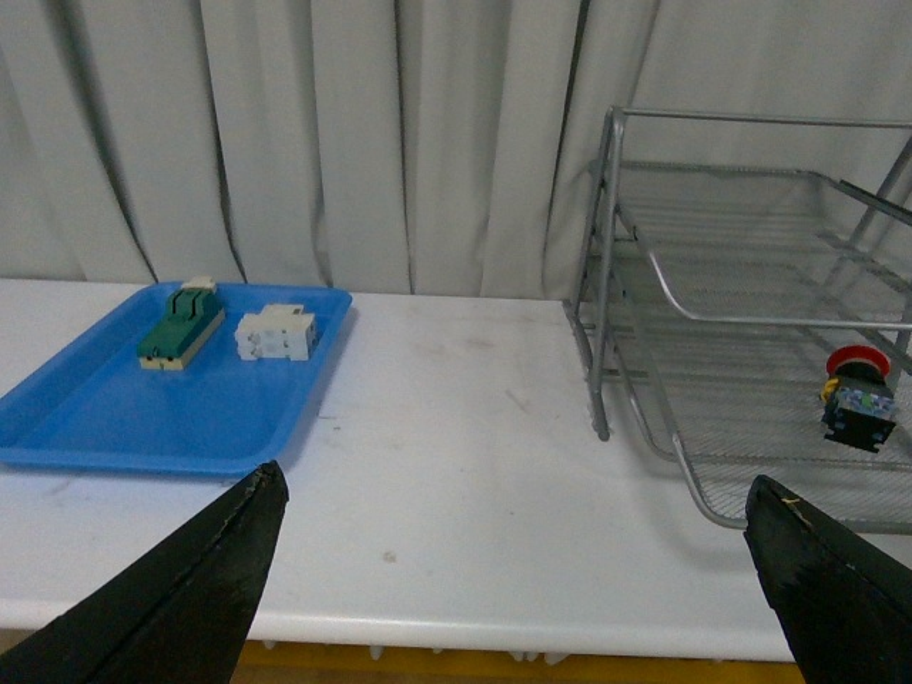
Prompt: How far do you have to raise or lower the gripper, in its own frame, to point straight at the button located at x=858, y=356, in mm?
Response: Move 138 millimetres down.

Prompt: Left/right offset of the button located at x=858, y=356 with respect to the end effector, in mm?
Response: My estimate is 282 millimetres to the right.

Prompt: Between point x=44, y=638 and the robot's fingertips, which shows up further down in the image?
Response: In the image, point x=44, y=638 appears further down.

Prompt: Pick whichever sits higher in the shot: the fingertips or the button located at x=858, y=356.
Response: The button located at x=858, y=356 is higher in the shot.

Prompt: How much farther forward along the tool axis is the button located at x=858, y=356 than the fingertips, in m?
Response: The button located at x=858, y=356 is 0.272 metres ahead.

